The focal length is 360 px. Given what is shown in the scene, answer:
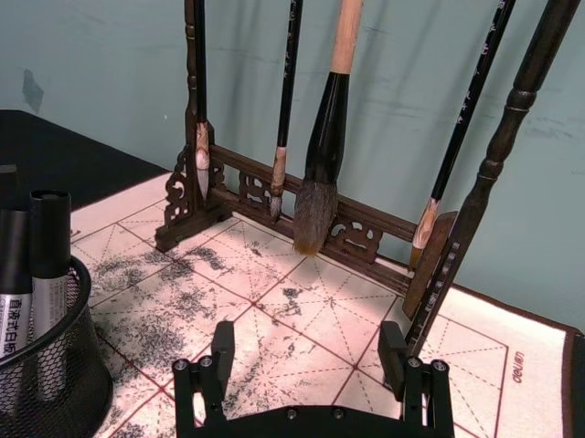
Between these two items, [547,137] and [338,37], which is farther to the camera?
[547,137]

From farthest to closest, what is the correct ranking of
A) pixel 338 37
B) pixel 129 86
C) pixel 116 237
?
pixel 129 86
pixel 116 237
pixel 338 37

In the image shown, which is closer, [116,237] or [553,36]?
[553,36]

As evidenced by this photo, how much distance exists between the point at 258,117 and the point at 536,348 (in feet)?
1.135

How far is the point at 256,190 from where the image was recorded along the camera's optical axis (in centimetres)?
32.0

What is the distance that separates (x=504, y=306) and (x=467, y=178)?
0.411ft

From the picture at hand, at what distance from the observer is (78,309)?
17.2 cm

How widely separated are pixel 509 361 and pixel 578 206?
0.448 ft

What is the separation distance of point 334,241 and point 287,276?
75 millimetres

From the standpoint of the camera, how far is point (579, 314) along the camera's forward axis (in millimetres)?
318

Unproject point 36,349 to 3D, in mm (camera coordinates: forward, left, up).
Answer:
(151, 108, -55)

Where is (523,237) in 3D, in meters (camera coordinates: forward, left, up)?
(0.317, -0.207, -0.016)

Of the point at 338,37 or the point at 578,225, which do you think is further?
the point at 578,225

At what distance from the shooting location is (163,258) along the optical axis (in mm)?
347

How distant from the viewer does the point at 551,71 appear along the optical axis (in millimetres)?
265

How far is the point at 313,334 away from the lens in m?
0.289

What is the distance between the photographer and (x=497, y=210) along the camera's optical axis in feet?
1.047

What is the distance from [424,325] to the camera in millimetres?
249

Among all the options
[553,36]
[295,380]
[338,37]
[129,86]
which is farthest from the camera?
[129,86]

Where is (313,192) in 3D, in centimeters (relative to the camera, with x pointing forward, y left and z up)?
(24.9, -1.6, 1.8)

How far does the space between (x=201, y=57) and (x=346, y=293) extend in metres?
0.238

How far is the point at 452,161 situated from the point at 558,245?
176 millimetres

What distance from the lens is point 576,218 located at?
0.956 feet
